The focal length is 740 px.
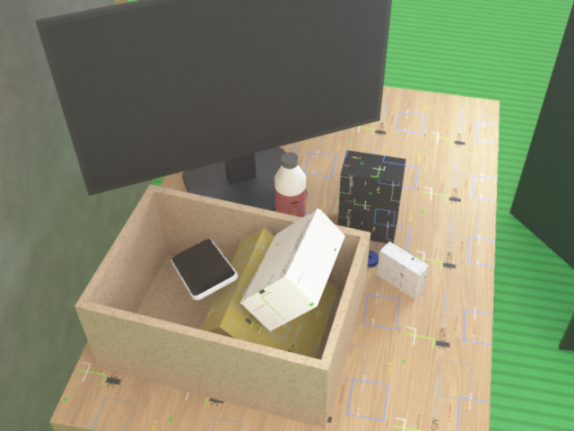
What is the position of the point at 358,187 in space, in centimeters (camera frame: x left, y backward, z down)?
(-12.5, -128.4, -4.9)

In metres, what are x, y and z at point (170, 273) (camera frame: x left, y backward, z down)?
(0.208, -1.332, 0.104)

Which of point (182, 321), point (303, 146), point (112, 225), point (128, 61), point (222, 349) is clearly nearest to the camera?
point (222, 349)

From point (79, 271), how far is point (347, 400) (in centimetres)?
83.4

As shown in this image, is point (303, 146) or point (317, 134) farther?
point (303, 146)

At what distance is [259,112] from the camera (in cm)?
135.3

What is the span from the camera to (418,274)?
1.237 metres

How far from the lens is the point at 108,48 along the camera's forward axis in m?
1.155

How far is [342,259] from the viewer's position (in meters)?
1.217

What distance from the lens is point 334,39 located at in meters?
1.295

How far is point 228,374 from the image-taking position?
1094 millimetres

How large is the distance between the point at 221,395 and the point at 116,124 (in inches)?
19.07

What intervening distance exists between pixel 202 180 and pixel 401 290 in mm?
460

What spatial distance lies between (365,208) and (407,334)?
0.237 metres

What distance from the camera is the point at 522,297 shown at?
2207 mm

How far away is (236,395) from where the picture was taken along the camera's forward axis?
44.65 inches

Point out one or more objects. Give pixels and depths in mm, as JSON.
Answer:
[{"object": "box", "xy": [371, 194], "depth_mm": 1289}, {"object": "bottle", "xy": [291, 187], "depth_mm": 1310}, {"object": "monitor", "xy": [213, 87], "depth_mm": 1276}, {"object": "phone", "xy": [204, 268], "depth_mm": 1175}]
